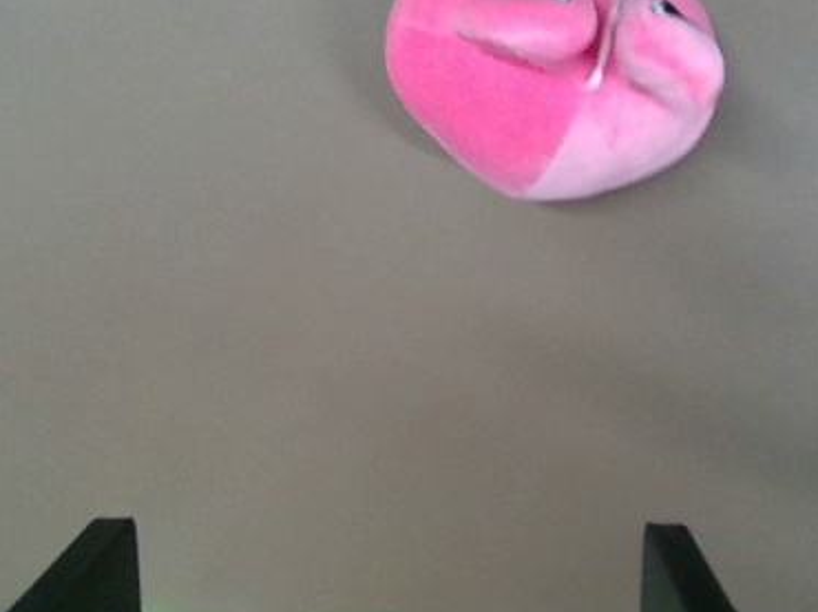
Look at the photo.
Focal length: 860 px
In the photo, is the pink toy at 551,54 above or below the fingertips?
Above.
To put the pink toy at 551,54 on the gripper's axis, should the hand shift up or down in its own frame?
Up.
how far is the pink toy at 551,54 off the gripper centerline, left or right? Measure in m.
Right 0.059 m.
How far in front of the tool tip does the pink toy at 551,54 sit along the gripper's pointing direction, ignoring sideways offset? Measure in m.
About 0.247 m.
